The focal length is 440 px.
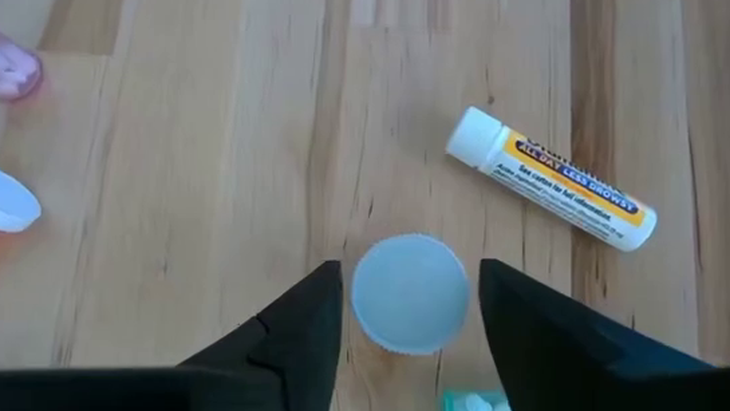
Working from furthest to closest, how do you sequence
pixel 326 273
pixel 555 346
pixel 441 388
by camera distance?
pixel 441 388, pixel 326 273, pixel 555 346

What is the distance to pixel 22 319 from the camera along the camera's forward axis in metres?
0.156

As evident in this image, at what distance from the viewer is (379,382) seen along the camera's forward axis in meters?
0.148

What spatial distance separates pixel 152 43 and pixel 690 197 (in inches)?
8.32

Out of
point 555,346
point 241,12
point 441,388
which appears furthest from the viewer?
point 241,12

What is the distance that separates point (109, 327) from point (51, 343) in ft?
0.068

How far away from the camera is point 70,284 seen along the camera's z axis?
15.7cm

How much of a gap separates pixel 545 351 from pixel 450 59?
0.122 meters

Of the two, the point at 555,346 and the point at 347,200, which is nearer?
the point at 555,346

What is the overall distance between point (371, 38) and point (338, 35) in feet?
0.043

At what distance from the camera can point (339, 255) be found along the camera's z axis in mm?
155

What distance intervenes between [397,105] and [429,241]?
7.9 centimetres

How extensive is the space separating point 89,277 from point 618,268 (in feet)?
0.619

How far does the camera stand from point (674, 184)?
153 mm

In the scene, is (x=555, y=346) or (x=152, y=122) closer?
(x=555, y=346)

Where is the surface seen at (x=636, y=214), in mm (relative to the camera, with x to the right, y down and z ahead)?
(89, 3, 139)

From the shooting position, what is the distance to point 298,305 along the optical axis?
0.257ft

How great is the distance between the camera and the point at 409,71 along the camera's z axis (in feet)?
0.538

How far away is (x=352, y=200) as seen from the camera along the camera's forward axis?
0.517 ft

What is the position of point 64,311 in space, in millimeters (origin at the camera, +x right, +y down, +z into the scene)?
(-106, 38, 156)

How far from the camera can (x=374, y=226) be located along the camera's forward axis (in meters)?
0.156

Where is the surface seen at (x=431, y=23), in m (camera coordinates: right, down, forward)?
(0.026, -0.071, 0.167)
